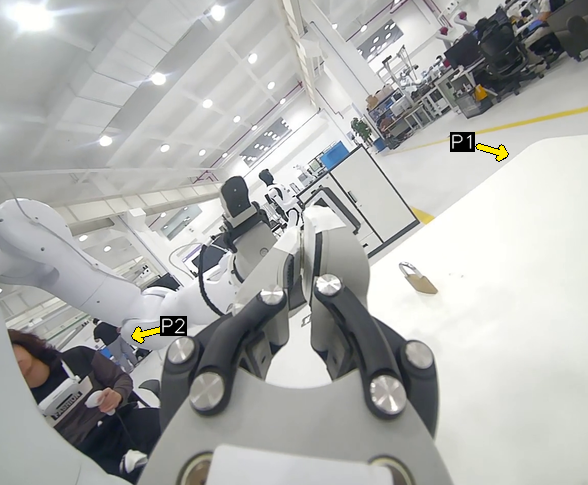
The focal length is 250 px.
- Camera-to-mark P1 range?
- About 2029 mm
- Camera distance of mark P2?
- About 463 mm
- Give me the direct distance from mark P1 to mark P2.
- About 2820 mm
